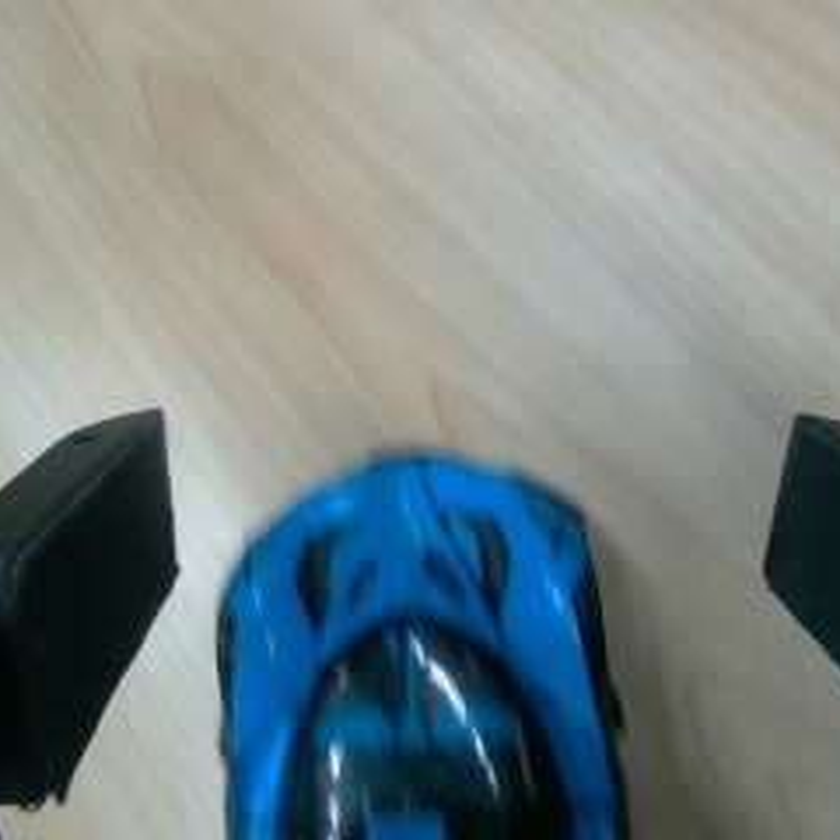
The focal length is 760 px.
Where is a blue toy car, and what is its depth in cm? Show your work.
Pixel: (425, 719)
Edge pixels: (218, 647), (603, 647)
Size in the image = 603 − 218 = 385 px
Physical size ≈ 6.4 cm
Distance = focal length × physical size ÷ size in the image = 760 × 6.4 ÷ 385 = 12.6 cm
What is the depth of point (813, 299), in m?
0.157
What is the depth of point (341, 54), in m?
0.198
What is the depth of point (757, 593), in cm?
14.2
